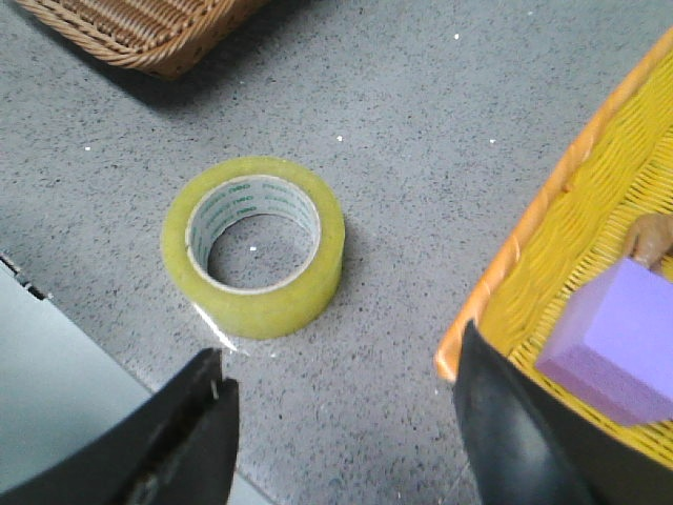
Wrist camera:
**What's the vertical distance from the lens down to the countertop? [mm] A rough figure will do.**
330

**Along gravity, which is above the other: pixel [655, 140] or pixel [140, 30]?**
pixel [140, 30]

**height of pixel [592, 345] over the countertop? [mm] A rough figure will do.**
78

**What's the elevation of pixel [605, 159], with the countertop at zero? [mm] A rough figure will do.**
43

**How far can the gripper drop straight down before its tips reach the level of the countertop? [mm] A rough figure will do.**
212

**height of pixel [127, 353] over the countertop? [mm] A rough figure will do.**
0

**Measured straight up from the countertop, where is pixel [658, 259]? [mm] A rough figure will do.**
32

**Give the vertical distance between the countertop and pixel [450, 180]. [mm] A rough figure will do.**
0

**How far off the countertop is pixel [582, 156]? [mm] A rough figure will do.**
59

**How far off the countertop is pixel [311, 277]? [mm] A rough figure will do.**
47

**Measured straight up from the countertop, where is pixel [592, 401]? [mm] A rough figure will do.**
29

